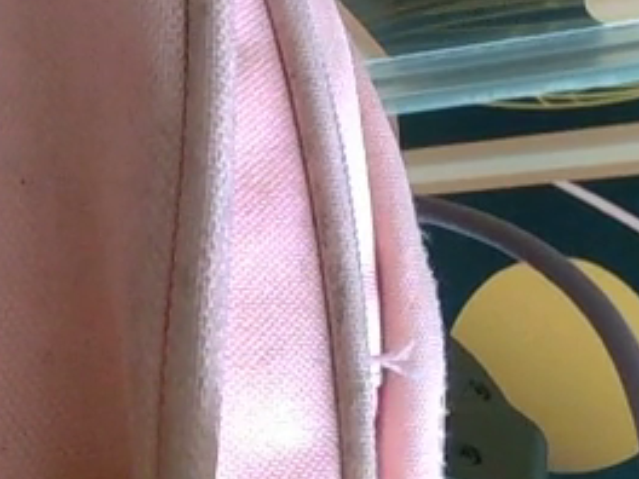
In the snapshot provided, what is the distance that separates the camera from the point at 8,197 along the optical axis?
10.1cm

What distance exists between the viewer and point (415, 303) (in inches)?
5.36

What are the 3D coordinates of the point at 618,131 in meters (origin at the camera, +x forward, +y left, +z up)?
(0.845, -0.244, 0.091)

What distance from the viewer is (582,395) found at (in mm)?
835

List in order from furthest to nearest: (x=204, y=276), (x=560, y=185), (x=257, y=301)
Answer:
(x=560, y=185), (x=257, y=301), (x=204, y=276)

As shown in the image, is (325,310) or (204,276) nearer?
(204,276)

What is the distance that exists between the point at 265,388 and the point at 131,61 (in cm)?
4.1

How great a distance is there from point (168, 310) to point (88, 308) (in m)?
0.016

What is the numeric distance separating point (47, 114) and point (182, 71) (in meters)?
0.019

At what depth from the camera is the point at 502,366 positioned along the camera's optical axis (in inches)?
33.68

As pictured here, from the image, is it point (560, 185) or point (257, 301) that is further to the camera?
point (560, 185)

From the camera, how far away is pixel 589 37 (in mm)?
825

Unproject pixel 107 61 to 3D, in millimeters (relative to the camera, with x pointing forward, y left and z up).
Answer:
(100, 23, 19)

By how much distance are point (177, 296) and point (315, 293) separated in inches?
1.38

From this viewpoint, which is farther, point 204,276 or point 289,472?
point 289,472

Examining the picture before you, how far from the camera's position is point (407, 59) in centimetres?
86.4

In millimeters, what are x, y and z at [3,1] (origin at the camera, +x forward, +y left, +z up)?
(103, 36, 27)

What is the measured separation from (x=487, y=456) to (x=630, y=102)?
0.660 meters

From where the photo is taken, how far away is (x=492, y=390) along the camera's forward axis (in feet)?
0.864

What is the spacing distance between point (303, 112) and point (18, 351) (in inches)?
1.84

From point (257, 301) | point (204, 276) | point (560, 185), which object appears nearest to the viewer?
point (204, 276)

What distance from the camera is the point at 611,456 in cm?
82.4

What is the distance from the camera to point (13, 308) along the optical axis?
0.099 metres
